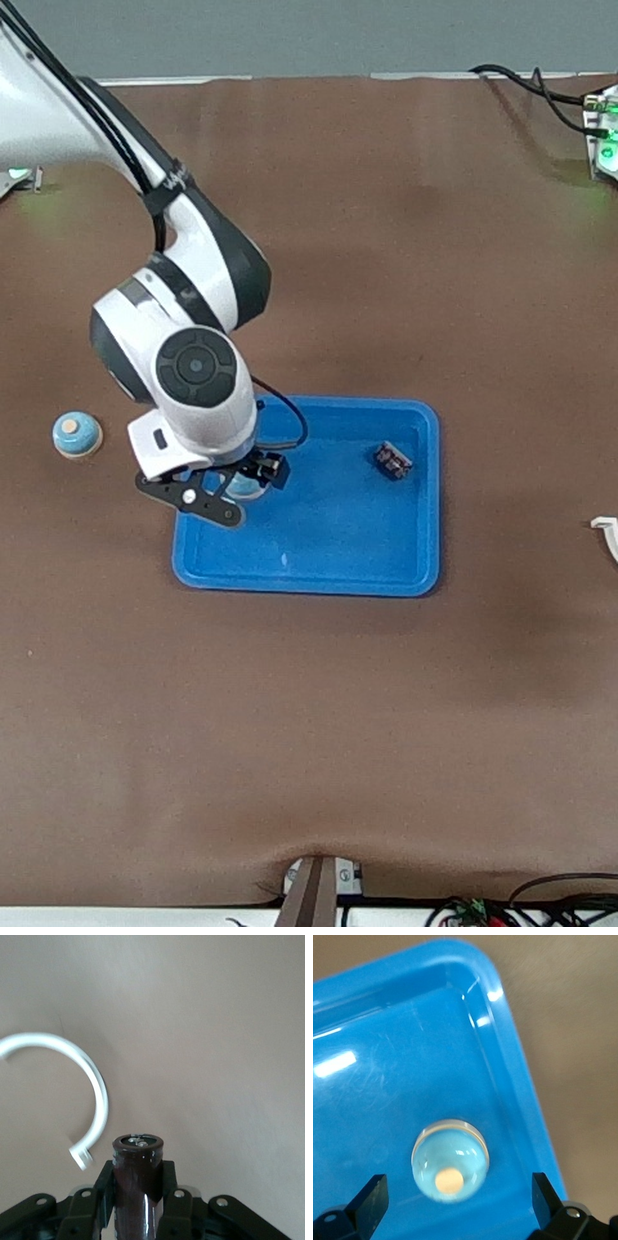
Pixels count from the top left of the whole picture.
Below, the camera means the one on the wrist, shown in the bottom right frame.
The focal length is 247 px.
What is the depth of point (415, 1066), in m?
0.203
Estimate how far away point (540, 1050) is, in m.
0.210
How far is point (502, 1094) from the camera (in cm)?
20.6
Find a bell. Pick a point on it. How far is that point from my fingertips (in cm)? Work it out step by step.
Where the fingertips would meet: pixel (459, 1178), depth ≈ 16.4 cm
Bell: pixel (450, 1160), depth ≈ 18.5 cm
Ahead = object depth − fingertip depth = 18.5 − 16.4 = 2.1 cm
Right of the fingertips ≈ -0.8 cm
Down from the fingertips ≈ -0.5 cm
Distance = √(ahead² + right² + down²) = √(2.1² + (-0.8)² + (-0.5)²) = 2.3 cm
